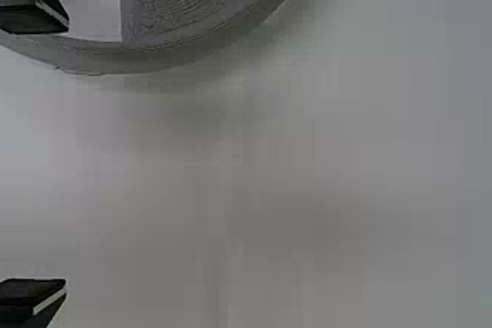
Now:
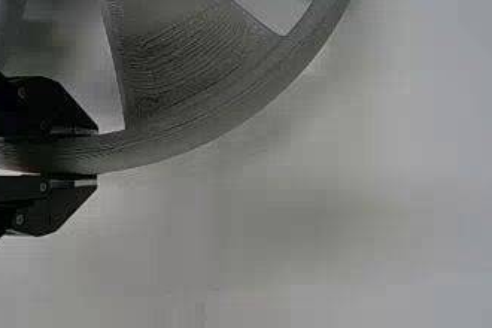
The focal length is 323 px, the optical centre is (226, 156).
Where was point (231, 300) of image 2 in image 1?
[247, 247]
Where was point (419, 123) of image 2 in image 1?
[424, 105]
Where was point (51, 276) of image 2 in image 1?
[93, 213]
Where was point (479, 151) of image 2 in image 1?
[475, 134]
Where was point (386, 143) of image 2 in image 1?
[393, 121]
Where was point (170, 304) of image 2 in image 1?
[194, 247]
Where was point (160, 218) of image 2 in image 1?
[190, 170]
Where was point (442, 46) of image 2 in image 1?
[450, 38]
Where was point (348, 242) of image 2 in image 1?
[352, 205]
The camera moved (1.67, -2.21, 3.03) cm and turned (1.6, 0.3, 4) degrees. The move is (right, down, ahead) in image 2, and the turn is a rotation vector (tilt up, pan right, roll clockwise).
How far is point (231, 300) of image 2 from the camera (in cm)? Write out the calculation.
In image 1: (247, 247)
Lens distortion: small
With the camera's turn undone = (247, 247) rotated by (-1.6, -0.3, -4) degrees = (252, 255)
Parallax in y = 255 - 300 = -45 px
Pixels from centre = 255 - 156 = 99 px
Depth = (focal length * move down - pixels from centre * move ahead) / parallax = (323 * (-2.21) - 99 * 3.03) / (-45) = (-713.83 - 299.97) / (-45) = -1013.8 / (-45) = 22.5 cm
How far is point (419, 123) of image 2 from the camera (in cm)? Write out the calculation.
In image 1: (424, 105)
Lens distortion: small
With the camera's turn undone = (424, 105) rotated by (-1.6, -0.3, -4) degrees = (417, 101)
Parallax in y = 101 - 123 = -22 px
Pixels from centre = 101 - 156 = -55 px
Depth = (focal length * move down - pixels from centre * move ahead) / parallax = (323 * (-2.21) - (-55) * 3.03) / (-22) = (-713.83 - (-166.65)) / (-22) = -547.18 / (-22) = 24.9 cm
